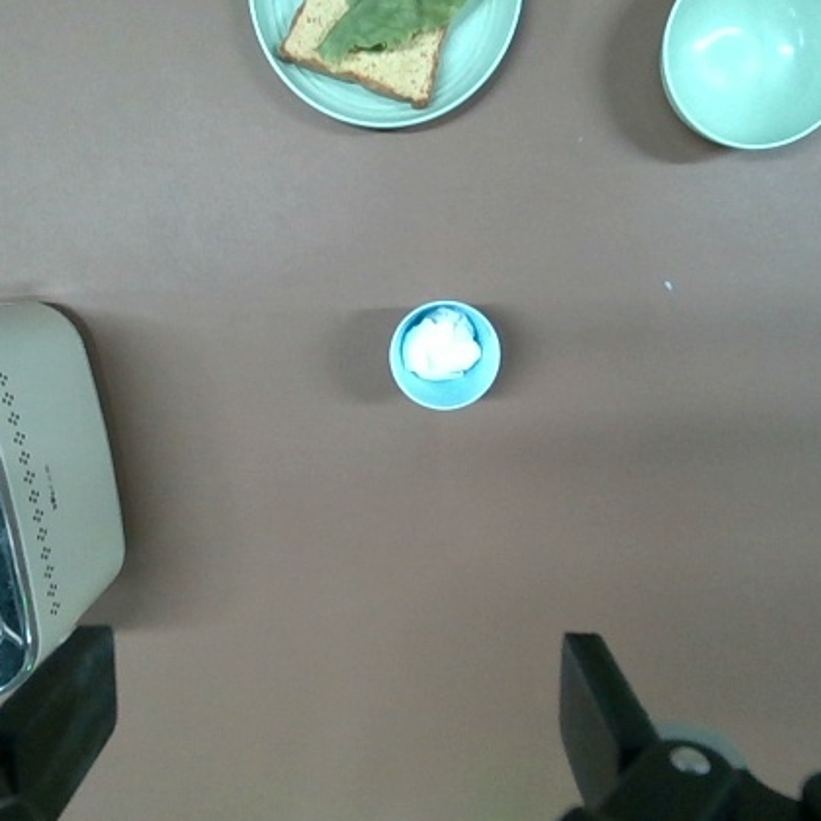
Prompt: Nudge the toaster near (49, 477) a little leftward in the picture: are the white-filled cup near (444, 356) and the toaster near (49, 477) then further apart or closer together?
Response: Further apart.

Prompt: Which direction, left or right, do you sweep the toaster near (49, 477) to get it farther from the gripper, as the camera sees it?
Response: Left.

